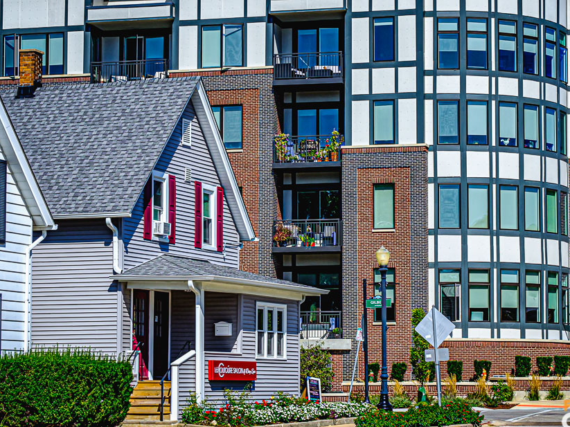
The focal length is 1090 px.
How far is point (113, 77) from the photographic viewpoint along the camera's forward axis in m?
51.3

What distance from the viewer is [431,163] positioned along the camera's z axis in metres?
49.1

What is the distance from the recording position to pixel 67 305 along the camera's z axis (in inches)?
1157

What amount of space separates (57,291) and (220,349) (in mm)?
4754

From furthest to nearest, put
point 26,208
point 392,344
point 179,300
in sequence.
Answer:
point 392,344 → point 179,300 → point 26,208

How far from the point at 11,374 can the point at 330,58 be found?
32.1 m

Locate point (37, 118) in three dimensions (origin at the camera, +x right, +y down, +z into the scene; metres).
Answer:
(-7.45, -2.86, 33.16)

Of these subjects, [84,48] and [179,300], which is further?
[84,48]

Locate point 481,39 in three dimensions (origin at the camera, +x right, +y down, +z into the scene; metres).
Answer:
(8.96, -7.98, 49.47)

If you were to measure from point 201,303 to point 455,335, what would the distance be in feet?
73.5

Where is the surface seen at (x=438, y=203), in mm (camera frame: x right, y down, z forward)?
(6953, -470, 49006)

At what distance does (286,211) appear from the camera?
51761mm

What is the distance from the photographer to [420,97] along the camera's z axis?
161 ft

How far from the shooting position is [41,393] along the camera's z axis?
21993 millimetres

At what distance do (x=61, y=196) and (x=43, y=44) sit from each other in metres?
24.9

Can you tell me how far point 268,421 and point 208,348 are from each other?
4.54 meters

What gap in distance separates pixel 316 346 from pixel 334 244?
655 centimetres

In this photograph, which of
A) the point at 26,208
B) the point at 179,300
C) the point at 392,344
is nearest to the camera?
the point at 26,208

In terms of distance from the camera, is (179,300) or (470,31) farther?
(470,31)

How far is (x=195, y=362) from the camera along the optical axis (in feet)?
92.8

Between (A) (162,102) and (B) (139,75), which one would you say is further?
(B) (139,75)

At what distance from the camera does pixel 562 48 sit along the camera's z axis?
5142cm

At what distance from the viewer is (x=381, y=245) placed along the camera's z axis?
48953 mm
